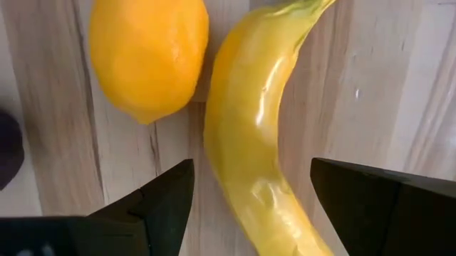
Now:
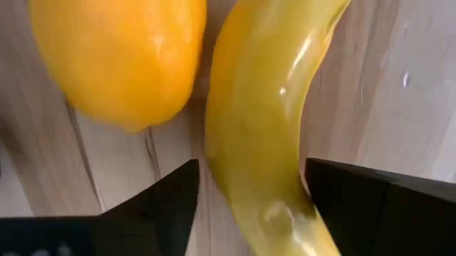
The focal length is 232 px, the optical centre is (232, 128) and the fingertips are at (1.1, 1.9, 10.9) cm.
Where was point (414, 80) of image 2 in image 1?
[364, 93]
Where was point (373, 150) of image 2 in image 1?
[337, 146]
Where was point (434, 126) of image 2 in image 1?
[383, 129]
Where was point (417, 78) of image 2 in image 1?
[366, 92]
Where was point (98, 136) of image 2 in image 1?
[110, 131]
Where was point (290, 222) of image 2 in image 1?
[271, 195]
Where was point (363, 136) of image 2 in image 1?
[329, 135]
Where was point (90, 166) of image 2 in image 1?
[99, 160]
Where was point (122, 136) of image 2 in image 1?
[131, 131]
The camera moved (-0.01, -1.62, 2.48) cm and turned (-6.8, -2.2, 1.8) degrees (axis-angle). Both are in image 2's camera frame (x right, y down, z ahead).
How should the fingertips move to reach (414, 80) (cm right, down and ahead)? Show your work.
In image 1: (364, 93)
Lens distortion: small
Corrected for the turn = (364, 93) rotated by (6.8, 2.2, -1.8) degrees = (378, 58)
Parallax in x = 378 - 414 = -36 px
Pixels from centre = 378 - 232 = 146 px
Depth = (focal length * move right - pixels from centre * move ahead) / parallax = (232 * (-0.01) - 146 * 2.48) / (-36) = (-2.32 - 362.08) / (-36) = -364.4 / (-36) = 10.1 cm
Right of the camera = (x - centre x) * depth / focal length = (414 - 232) * 10.1 / 232 = 7.9 cm
Down from the camera = (y - centre y) * depth / focal length = (80 - 128) * 10.1 / 232 = -2.1 cm
Offset = (right, down, depth) - fingertips = (7.9, -2.1, 10.1) - (1.1, 1.9, 10.9) = (6.8, -4.0, -0.8) cm
Is that point where the fingertips would close? no
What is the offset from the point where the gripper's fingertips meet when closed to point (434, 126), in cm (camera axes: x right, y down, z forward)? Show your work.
In image 1: (383, 129)
Lens distortion: small
Corrected for the turn = (383, 129) rotated by (6.8, 2.2, -1.8) degrees = (397, 96)
Parallax in x = 397 - 434 = -37 px
Pixels from centre = 397 - 232 = 165 px
Depth = (focal length * move right - pixels from centre * move ahead) / parallax = (232 * (-0.01) - 165 * 2.48) / (-37) = (-2.32 - 409.2) / (-37) = -411.52 / (-37) = 11.1 cm
Right of the camera = (x - centre x) * depth / focal length = (434 - 232) * 11.1 / 232 = 9.7 cm
Down from the camera = (y - centre y) * depth / focal length = (126 - 128) * 11.1 / 232 = -0.1 cm
Offset = (right, down, depth) - fingertips = (9.7, -0.1, 11.1) - (1.1, 1.9, 10.9) = (8.6, -2.0, 0.2) cm
Is that point where the fingertips would close? no
